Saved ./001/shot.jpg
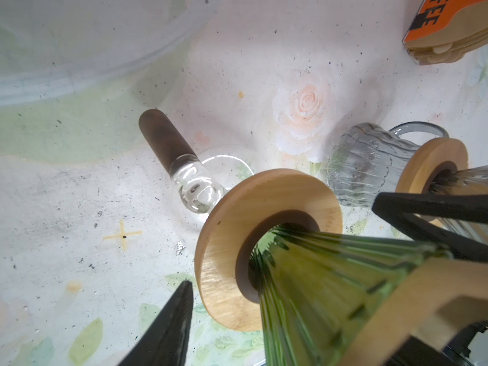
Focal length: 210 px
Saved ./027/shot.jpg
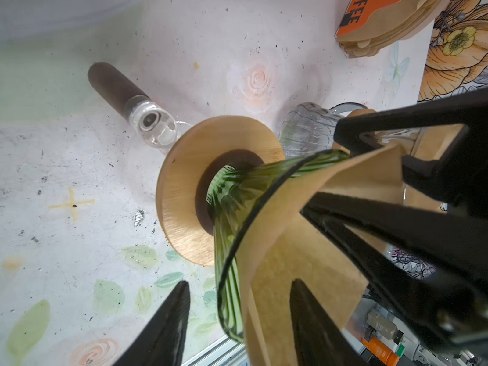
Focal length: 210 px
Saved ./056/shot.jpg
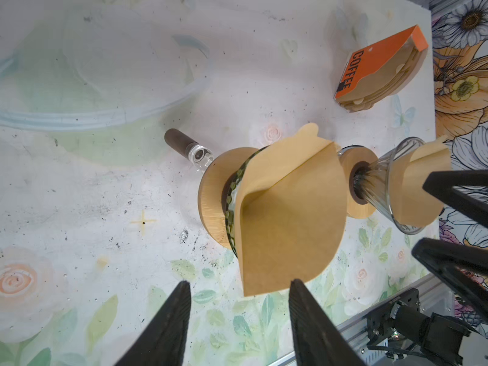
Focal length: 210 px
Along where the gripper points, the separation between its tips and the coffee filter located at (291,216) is 79 millimetres.
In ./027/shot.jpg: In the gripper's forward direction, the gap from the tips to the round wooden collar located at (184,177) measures 45 millimetres.
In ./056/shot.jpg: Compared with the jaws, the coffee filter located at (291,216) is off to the right.
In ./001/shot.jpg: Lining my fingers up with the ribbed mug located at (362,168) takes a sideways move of 144 millimetres to the right.
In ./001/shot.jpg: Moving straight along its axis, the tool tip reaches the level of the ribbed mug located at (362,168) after 156 millimetres.
